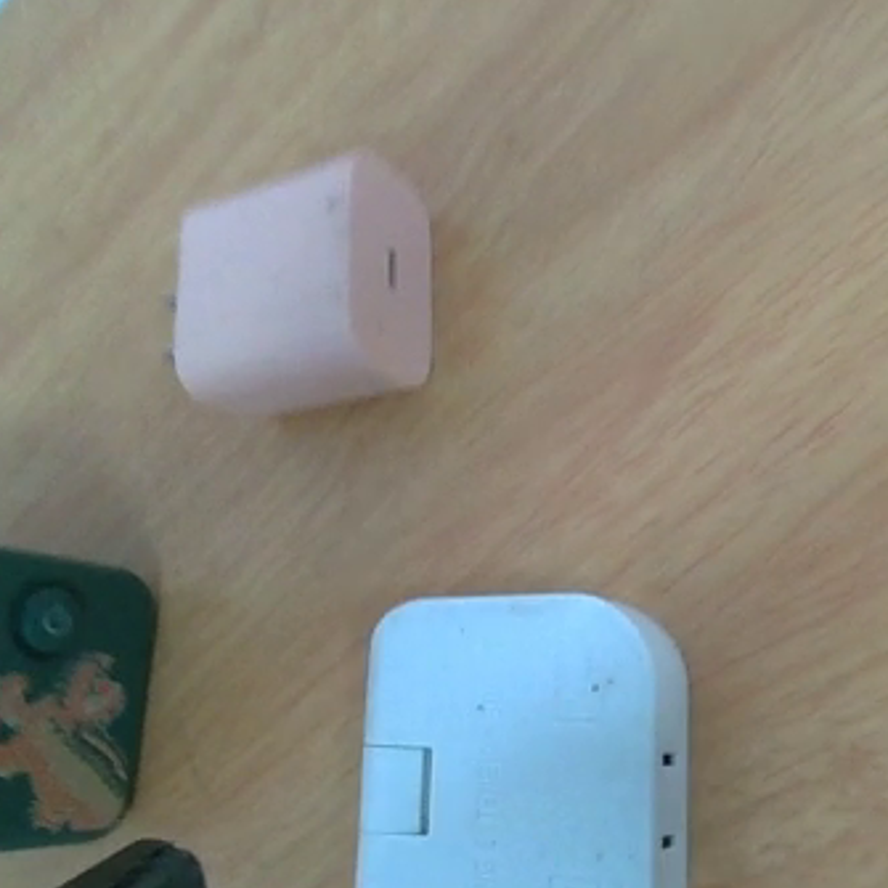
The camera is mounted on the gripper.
### Does the pink adapter need to be pushed right or left to be horizontally centred in the photo?
right

### Is the gripper opening of 9.3cm wide enough to fit around the pink adapter? Write 1 for yes and 0 for no.
1

